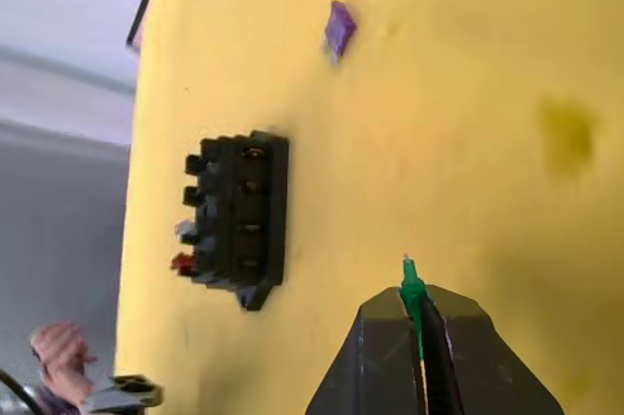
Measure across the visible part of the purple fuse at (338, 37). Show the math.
Actual size ≈ 1.9 cm
Edge pixels: (332, 61), (346, 7)
Apparent size = √((346 − 332)² + (61 − 7)²) = 56 px
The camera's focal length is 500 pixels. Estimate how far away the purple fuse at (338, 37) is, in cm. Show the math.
Distance from the camera = focal length × actual size ÷ apparent size = 500 × 1.9 ÷ 56 = 17.0 cm
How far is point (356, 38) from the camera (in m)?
0.167
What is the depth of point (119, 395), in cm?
29.2
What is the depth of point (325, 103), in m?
0.183
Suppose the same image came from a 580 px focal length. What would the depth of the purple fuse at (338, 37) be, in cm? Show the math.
Distance from the camera = focal length × actual size ÷ apparent size = 580 × 1.9 ÷ 56 = 19.7 cm
